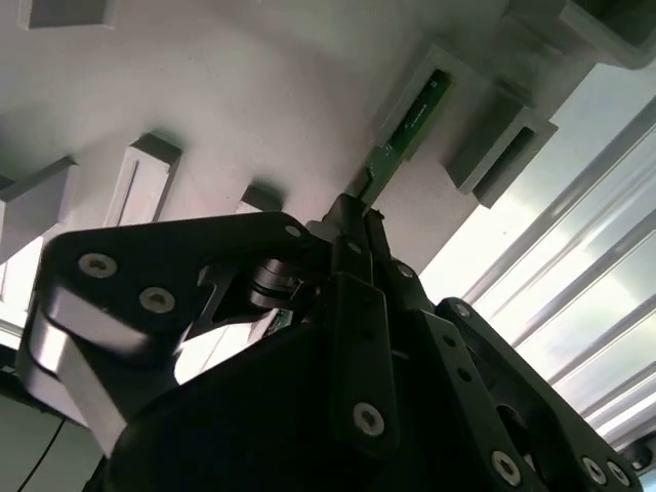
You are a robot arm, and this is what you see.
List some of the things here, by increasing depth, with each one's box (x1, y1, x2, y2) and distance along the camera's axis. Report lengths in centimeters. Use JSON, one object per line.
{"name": "gray slotted block", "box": [376, 39, 489, 147], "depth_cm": 12.4}
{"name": "gray slotted block", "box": [446, 88, 557, 207], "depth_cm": 13.7}
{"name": "gray slotted block", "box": [0, 158, 76, 263], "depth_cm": 15.6}
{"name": "gray slotted block", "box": [105, 133, 181, 227], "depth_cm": 15.9}
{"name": "gray slotted block", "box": [235, 182, 283, 214], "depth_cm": 17.3}

